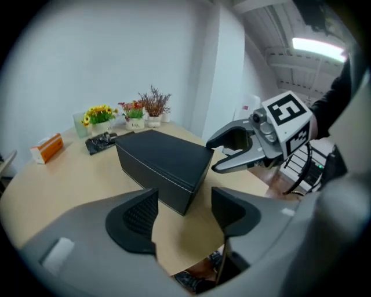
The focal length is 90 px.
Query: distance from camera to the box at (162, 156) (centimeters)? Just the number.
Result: 14.8
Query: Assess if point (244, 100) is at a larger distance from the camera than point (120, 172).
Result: Yes
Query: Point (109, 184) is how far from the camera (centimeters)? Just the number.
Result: 16.3
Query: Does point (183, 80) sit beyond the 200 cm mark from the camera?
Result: No
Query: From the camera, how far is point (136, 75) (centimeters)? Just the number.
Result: 60.6
